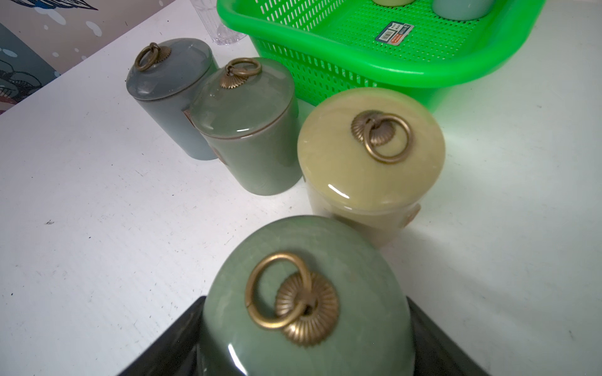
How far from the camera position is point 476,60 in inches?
4.64

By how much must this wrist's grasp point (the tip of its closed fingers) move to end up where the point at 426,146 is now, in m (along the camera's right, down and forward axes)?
(0.060, -0.068, 0.007)

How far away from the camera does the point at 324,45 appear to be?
145 millimetres

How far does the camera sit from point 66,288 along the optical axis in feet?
0.638

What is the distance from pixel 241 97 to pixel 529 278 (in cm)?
23.2

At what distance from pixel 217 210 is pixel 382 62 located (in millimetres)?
182

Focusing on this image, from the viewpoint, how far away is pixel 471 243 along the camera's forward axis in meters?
0.164

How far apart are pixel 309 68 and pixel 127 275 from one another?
9.59 inches

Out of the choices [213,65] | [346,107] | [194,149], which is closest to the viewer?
[346,107]

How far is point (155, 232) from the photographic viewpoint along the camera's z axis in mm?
209

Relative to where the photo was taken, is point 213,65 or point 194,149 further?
point 194,149

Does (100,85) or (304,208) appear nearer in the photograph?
(304,208)

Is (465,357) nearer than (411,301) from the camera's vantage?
Yes

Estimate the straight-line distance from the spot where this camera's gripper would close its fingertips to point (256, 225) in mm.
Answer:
111

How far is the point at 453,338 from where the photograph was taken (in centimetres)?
13.9

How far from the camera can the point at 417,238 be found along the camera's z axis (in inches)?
6.74

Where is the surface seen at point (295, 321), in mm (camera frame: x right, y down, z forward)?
(-2, 41, 68)

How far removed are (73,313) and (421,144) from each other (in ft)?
0.968

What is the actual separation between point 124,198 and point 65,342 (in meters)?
0.124

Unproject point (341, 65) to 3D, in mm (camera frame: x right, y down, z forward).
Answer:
(27, -76, 143)

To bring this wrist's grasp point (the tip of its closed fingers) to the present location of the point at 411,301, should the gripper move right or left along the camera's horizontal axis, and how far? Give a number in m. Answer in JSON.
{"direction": "right", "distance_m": 0.044}

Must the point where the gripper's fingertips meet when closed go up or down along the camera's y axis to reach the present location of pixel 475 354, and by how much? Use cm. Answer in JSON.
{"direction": "down", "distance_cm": 4.9}

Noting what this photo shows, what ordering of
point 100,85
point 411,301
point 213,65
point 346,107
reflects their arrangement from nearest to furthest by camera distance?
point 411,301, point 346,107, point 213,65, point 100,85

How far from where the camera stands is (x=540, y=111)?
211mm

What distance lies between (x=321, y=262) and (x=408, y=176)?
0.055 meters

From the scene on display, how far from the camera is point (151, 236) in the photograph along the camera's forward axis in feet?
0.679

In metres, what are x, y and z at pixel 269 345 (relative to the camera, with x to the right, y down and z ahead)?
(-0.010, 0.047, 0.067)
